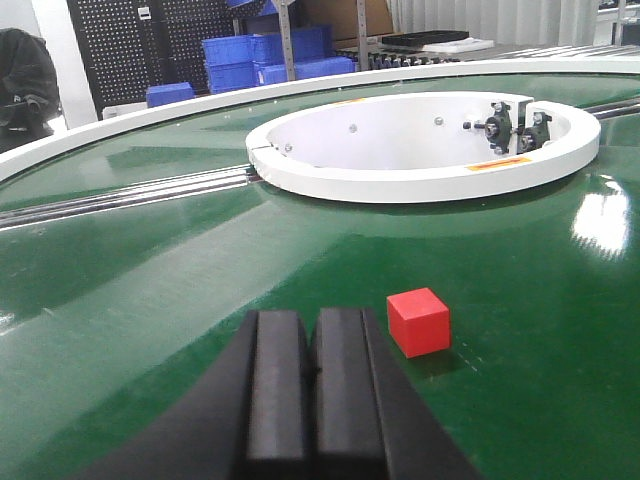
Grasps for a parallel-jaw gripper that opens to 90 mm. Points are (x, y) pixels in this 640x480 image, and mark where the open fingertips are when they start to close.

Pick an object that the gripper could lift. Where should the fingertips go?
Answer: [[382, 340], [451, 323]]

